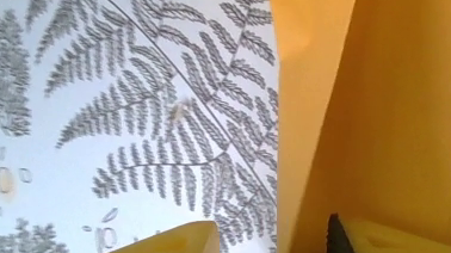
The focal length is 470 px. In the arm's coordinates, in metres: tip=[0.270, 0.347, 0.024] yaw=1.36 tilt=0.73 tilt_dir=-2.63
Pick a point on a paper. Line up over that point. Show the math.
Paper: at (422, 16)
Spot straight below the gripper: (284, 236)
Gap right in the picture ~ 0.029 m
Gap up in the picture ~ 0.043 m
Picture right, in the arm's axes = (cos(yaw), sin(yaw)) = (cos(1.36), sin(1.36)) = (0.209, 0.978)
Picture up, in the arm's axes = (-sin(yaw), cos(yaw)) = (-0.978, 0.209)
Move = gap right * picture right + gap up * picture up = 0.029 * (0.209, 0.978) + 0.043 * (-0.978, 0.209) = (-0.036, 0.037) m
Goal = tip + move = (0.270, 0.347) + (-0.036, 0.037) = (0.234, 0.384) m
Distance to move = sqrt((-0.036)**2 + 0.037**2) = 0.052 m
Already lined up (within 0.02 m)? 0.052 >= 0.02, so no
